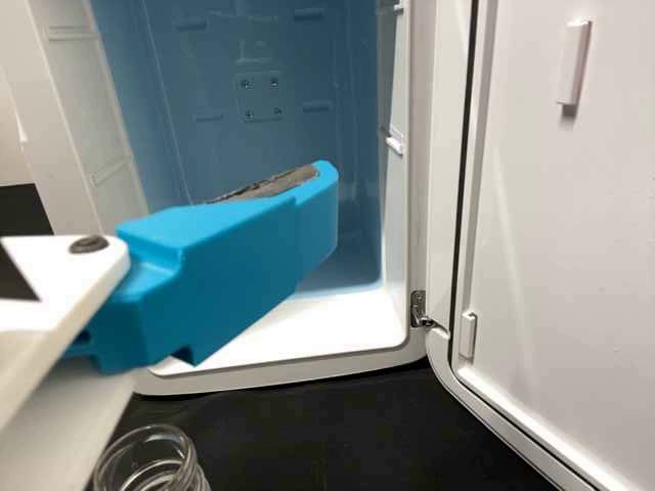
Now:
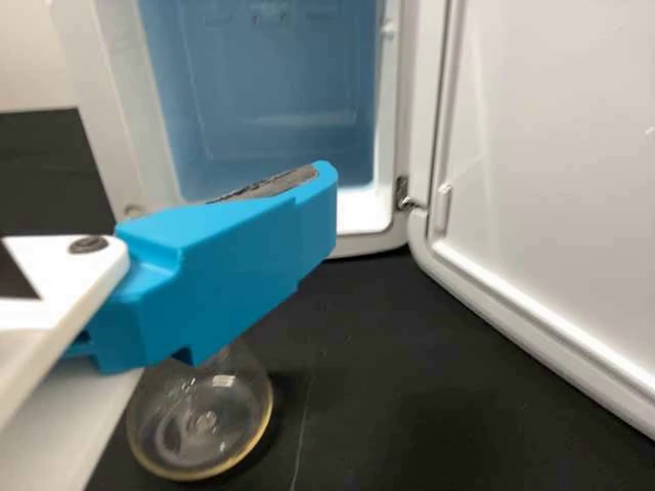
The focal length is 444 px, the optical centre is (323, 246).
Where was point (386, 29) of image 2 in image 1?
[392, 141]
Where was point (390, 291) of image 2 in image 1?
[412, 419]
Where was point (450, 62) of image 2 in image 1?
[471, 191]
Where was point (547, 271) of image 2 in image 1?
[600, 428]
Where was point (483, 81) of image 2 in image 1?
[510, 215]
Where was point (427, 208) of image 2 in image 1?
[449, 329]
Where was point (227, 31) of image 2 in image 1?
[220, 128]
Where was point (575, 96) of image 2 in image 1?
[627, 254]
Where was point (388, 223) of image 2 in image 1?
[403, 339]
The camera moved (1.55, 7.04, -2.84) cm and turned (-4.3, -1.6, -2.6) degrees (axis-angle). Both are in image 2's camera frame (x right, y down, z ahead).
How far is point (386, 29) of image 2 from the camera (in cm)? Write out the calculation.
Same point in image 1: (392, 141)
Lens distortion: small
Corrected for the turn = (392, 141) rotated by (4.3, 1.6, 2.6) degrees = (412, 108)
Parallax in y = 108 − 29 = 79 px
Pixels from centre = 108 − 246 = -138 px
Depth = (focal length × move down − pixels from centre × move ahead) ÷ parallax = (444 × 7.04 − (-138) × (-2.84)) ÷ 79 = (3125.76 − 391.92) ÷ 79 = 2733.84 ÷ 79 = 34.6 cm
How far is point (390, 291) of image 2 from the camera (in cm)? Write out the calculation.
Same point in image 1: (412, 419)
Lens distortion: small
Corrected for the turn = (412, 419) rotated by (4.3, 1.6, 2.6) degrees = (415, 387)
Parallax in y = 387 − 291 = 96 px
Pixels from centre = 387 − 246 = 141 px
Depth = (focal length × move down − pixels from centre × move ahead) ÷ parallax = (444 × 7.04 − 141 × (-2.84)) ÷ 96 = (3125.76 − (-400.44)) ÷ 96 = 3526.2 ÷ 96 = 36.7 cm
